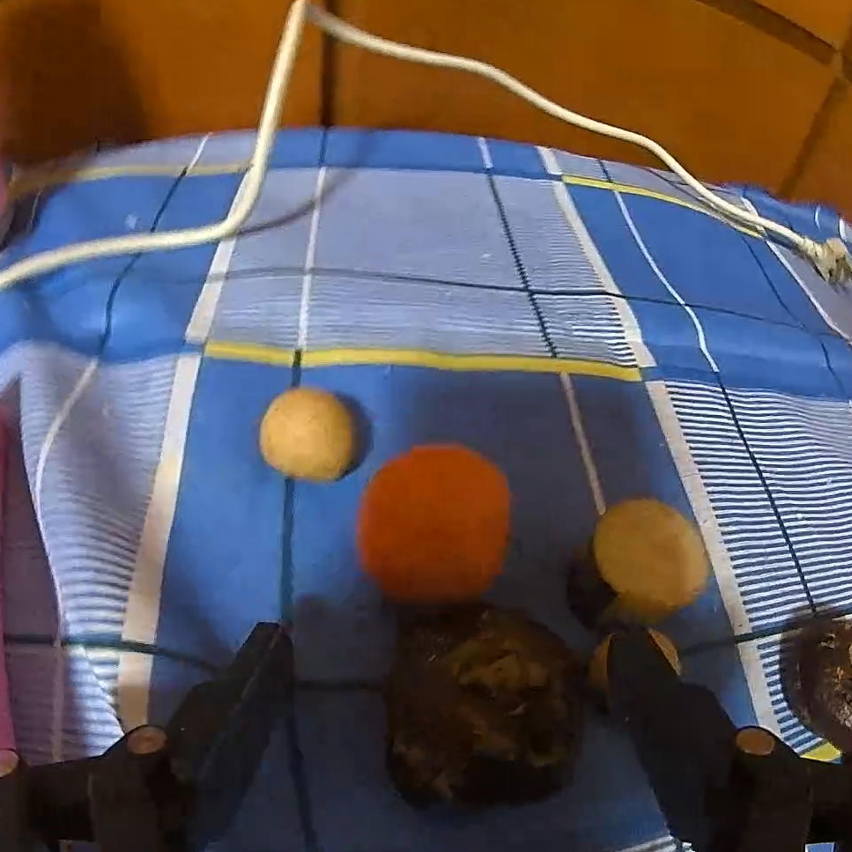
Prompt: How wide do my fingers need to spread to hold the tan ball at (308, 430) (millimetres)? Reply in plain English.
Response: Side to side, the width of the tan ball at (308, 430) is about 27 millimetres.

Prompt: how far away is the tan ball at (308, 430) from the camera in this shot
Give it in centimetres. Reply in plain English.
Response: The camera is separated from the tan ball at (308, 430) by 14.0 centimetres.

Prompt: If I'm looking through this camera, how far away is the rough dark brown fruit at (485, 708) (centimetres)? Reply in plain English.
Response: Measured from the camera, the rough dark brown fruit at (485, 708) is 10.2 centimetres away.

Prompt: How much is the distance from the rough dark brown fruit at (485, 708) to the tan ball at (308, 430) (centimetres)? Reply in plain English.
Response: The vector from the rough dark brown fruit at (485, 708) to the tan ball at (308, 430) has a length of 8.3 centimetres.

